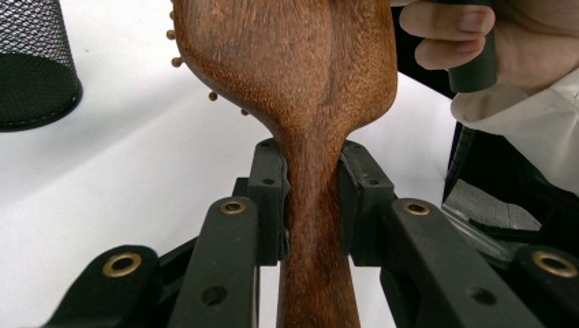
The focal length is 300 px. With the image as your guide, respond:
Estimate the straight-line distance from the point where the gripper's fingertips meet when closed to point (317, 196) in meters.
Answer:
0.03

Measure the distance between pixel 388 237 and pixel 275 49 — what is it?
0.186 ft

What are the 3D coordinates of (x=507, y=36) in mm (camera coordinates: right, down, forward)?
(130, -76, 175)

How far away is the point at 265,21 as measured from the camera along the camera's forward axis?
79 mm

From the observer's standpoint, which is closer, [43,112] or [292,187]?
[292,187]

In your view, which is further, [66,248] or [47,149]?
[47,149]

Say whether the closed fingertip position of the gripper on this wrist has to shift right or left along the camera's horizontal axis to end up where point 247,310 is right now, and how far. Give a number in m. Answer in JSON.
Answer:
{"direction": "left", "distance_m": 0.016}

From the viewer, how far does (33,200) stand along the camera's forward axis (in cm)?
17.5

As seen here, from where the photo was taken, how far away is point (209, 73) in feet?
0.26

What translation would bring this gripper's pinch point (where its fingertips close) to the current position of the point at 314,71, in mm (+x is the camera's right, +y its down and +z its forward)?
(-3, -33, -32)

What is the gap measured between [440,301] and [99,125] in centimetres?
24.9

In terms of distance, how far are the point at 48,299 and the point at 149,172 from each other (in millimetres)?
91

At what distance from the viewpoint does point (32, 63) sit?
18.2 centimetres

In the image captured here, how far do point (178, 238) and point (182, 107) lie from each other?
4.92 inches

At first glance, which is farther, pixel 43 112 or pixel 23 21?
pixel 43 112

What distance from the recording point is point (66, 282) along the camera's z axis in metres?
0.15

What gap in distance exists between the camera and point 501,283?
0.05 m

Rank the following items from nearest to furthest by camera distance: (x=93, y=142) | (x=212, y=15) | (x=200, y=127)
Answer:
(x=212, y=15)
(x=93, y=142)
(x=200, y=127)

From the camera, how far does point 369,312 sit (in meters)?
0.19

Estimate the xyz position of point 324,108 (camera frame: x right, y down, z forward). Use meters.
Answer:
(0.009, -0.015, 0.081)

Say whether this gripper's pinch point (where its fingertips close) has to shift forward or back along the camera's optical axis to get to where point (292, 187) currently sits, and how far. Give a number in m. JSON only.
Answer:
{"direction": "back", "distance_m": 0.030}

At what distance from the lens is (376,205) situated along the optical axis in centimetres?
7.5

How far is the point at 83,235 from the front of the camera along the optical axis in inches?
6.73

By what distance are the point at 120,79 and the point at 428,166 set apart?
0.31 meters

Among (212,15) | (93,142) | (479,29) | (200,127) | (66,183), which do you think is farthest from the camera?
(200,127)

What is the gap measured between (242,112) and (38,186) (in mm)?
159

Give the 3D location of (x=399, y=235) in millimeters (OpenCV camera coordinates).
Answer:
(24, 16, 66)
